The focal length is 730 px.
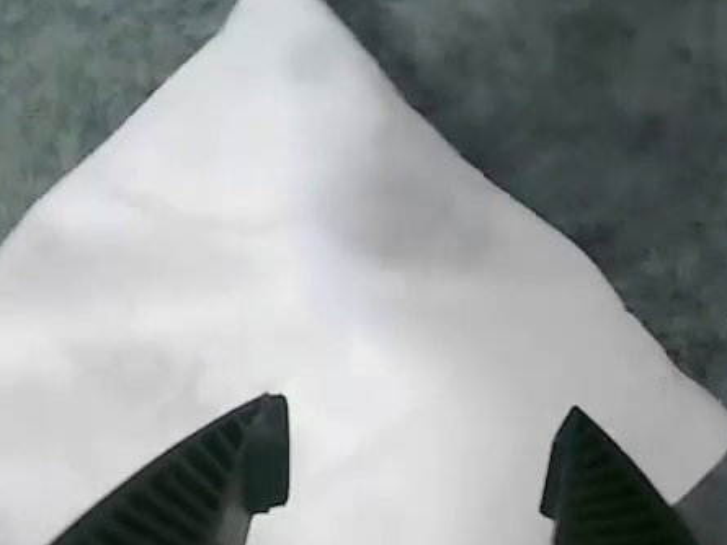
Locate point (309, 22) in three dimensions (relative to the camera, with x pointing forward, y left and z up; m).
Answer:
(0.179, 0.013, 0.060)

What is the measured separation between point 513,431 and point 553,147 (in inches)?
2.74

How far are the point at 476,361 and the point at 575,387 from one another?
0.025 meters

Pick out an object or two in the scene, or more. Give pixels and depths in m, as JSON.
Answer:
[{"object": "white shirt", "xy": [294, 283], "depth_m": 0.180}]

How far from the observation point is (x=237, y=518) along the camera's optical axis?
10.8cm

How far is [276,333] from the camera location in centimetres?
18.1

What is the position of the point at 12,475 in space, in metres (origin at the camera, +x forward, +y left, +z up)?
(0.187, 0.091, -0.053)

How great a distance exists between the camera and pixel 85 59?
0.182 metres

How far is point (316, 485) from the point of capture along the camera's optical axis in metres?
0.185

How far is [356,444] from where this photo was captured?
184mm

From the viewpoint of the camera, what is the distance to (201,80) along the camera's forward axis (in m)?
0.181

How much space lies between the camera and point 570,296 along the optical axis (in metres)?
0.180

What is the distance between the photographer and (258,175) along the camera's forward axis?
0.587 feet

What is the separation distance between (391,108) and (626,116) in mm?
55

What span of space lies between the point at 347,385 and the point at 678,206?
0.090m
